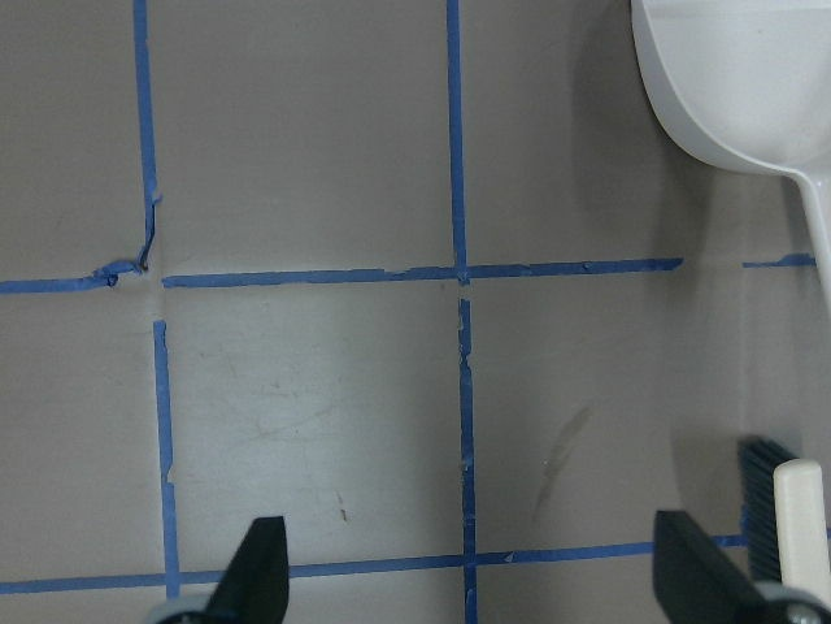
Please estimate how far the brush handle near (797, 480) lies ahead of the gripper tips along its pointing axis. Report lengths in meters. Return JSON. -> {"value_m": 0.291}
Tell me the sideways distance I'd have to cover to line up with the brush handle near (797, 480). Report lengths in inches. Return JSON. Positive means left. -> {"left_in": -10.8}
